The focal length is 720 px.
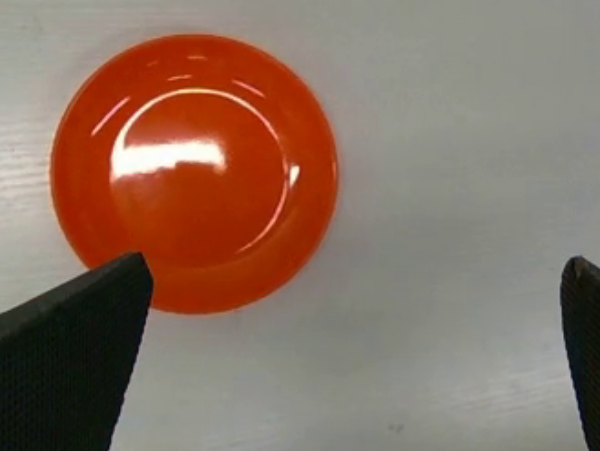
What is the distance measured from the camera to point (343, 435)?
0.43 meters

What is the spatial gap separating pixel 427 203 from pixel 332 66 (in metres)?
0.10

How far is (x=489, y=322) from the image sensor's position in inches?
17.41

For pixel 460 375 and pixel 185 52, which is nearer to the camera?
pixel 185 52

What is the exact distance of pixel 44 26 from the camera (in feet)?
1.29

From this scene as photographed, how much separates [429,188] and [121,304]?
0.32 metres

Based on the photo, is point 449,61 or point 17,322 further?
point 449,61

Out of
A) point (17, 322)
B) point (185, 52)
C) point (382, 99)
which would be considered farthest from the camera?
point (382, 99)

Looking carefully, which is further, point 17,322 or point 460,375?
point 460,375

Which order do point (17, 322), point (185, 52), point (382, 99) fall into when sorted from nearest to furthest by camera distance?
point (17, 322)
point (185, 52)
point (382, 99)

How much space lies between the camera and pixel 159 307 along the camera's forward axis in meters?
0.40

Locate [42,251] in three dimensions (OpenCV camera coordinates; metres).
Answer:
(-0.136, 0.013, 0.401)

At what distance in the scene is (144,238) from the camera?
0.40 metres

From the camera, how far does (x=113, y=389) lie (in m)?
0.14

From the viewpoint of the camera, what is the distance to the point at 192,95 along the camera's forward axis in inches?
15.83

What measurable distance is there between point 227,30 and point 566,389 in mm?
308

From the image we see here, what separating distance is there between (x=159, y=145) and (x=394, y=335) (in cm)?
17.6

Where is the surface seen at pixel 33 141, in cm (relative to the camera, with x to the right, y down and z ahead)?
(-14.1, -4.5, 39.6)

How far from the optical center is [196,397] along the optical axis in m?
0.42

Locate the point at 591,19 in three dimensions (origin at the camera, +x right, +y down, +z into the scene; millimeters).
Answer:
(189, -134, 441)

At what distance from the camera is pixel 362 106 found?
422 mm

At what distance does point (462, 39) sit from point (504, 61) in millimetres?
31

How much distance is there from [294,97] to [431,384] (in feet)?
0.63
